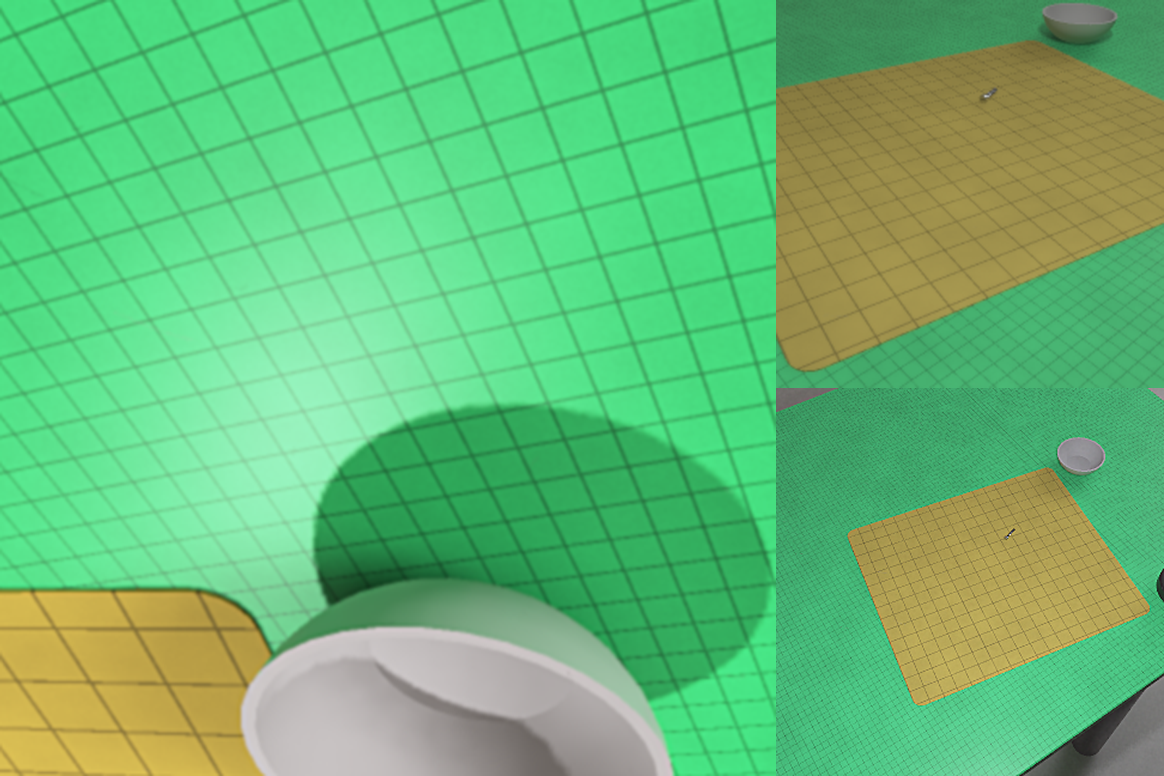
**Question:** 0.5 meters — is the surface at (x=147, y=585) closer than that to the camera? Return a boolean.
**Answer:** True

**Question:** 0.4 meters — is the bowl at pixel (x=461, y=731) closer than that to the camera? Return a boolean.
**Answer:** True

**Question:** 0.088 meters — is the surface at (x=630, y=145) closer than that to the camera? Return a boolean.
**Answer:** False

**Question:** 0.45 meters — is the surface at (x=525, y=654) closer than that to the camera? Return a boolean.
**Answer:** True

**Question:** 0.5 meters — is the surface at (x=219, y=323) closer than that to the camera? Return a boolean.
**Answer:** True

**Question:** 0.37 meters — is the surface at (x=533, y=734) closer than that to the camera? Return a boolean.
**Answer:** True

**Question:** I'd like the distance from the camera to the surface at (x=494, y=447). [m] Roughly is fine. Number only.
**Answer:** 0.23

